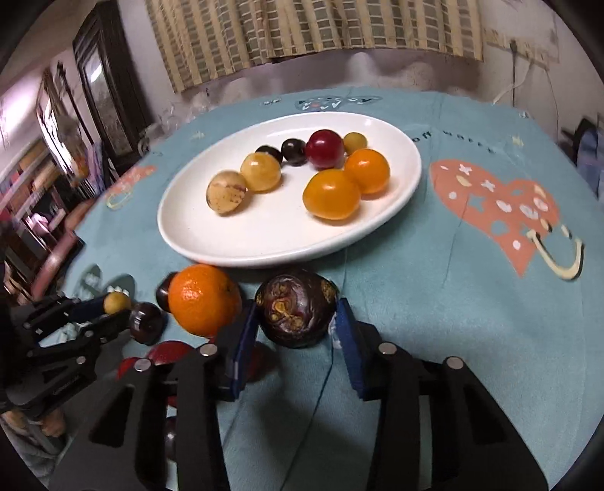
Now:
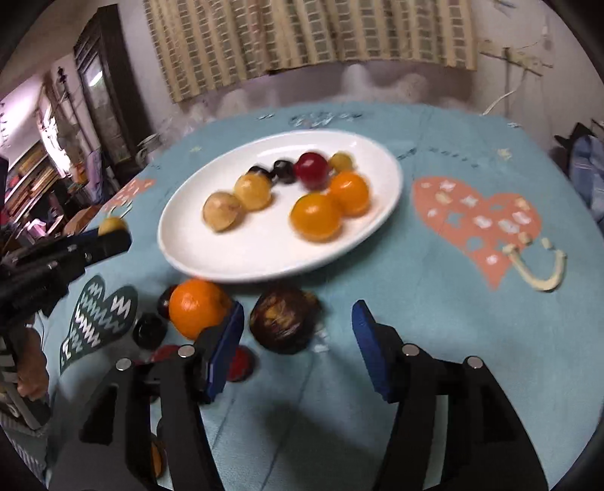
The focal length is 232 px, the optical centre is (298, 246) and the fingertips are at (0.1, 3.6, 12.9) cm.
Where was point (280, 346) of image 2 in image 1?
[293, 341]
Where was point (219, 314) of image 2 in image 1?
[225, 304]
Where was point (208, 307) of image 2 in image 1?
[213, 296]
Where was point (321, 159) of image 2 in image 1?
[336, 137]
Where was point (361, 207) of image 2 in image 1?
[379, 187]
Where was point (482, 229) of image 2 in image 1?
[504, 213]
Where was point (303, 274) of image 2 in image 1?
[318, 257]
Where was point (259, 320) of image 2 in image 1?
[268, 310]
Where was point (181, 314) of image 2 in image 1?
[182, 304]
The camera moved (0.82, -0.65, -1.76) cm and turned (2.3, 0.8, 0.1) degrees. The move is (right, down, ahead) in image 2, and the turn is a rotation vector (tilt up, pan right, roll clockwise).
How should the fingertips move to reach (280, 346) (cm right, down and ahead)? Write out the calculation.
Match in image 1: (293, 341)
Lens distortion: too large to triangulate
Estimated depth ≈ 12.7 cm
Right of the camera ≈ -1.1 cm
Down from the camera ≈ 5.9 cm
Offset = (right, down, depth) − fingertips = (-1.1, 5.9, 12.7) − (0.1, 3.6, 12.9) = (-1.2, 2.3, -0.2) cm
Between the fingers? no
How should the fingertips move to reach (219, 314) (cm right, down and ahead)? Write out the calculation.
Match in image 1: (225, 304)
Lens distortion: small
With the camera's turn undone = (225, 304) rotated by (-2.3, -0.8, -0.1) degrees = (221, 314)
Shift in x = 221 − 219 = 2 px, too small to triangulate
Estimated depth ≈ 13.6 cm
Right of the camera ≈ -5.0 cm
Down from the camera ≈ 4.3 cm
Offset = (right, down, depth) − fingertips = (-5.0, 4.3, 13.6) − (0.1, 3.6, 12.9) = (-5.1, 0.7, 0.7) cm
Between the fingers? no
